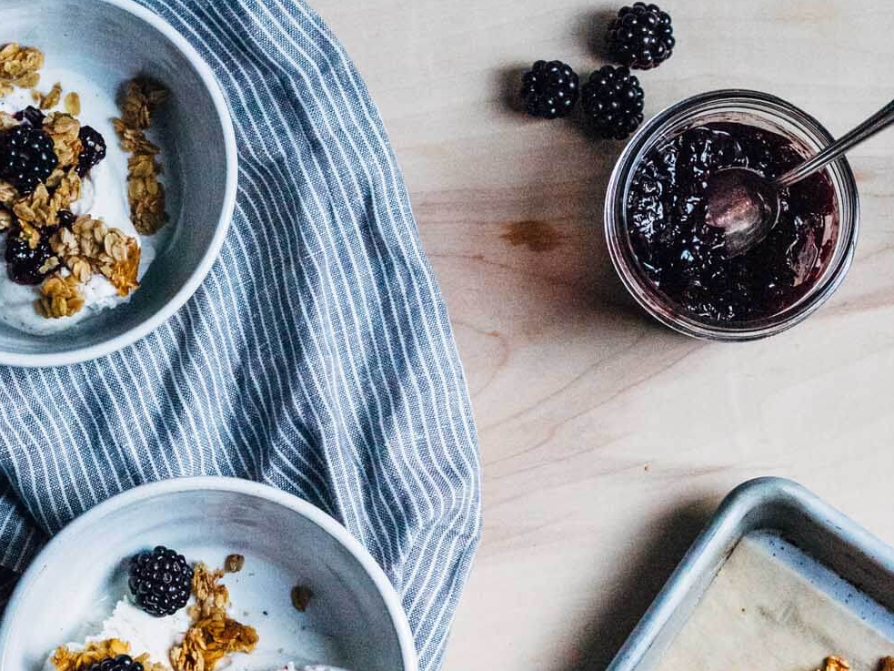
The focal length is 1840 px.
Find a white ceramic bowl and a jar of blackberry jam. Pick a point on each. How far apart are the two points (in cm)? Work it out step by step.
White ceramic bowl: at (262, 584), depth ≈ 64.8 cm
Jar of blackberry jam: at (691, 246), depth ≈ 64.9 cm
Difference in the image plane ≈ 19.3 cm
Depth difference = 64.9 - 64.8 = 0.1 cm
Total distance = √(difference in the image plane² + depth difference²) = √(19.3² + 0.1²) = 19.3 cm
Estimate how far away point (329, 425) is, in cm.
65.0
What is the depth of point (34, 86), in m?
0.65
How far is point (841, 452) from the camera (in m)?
0.68
